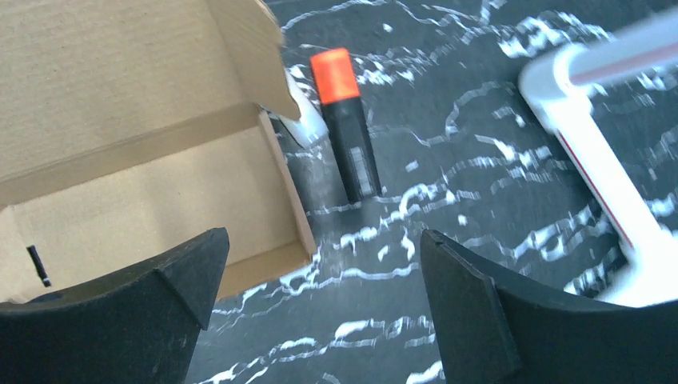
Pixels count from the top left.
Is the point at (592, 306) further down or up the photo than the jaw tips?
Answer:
down
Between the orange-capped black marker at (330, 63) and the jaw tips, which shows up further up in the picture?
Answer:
the orange-capped black marker at (330, 63)
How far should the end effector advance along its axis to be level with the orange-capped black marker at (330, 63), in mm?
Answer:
136
